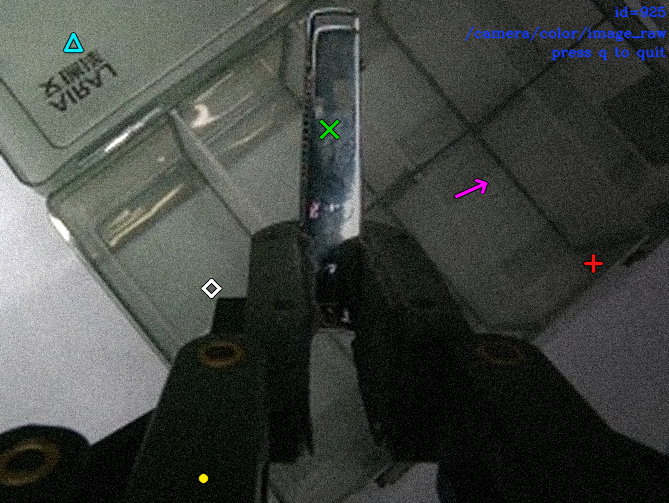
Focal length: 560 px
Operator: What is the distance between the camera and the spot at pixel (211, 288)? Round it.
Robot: 21 centimetres
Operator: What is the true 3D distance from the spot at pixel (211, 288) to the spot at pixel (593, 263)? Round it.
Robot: 15 centimetres
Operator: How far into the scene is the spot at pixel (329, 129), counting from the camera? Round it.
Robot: 12 centimetres
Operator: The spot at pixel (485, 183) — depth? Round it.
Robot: 23 centimetres
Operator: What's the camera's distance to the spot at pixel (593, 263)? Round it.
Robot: 22 centimetres
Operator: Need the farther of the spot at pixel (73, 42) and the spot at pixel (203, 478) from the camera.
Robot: the spot at pixel (73, 42)
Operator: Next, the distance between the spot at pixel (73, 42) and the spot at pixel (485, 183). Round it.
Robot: 17 centimetres
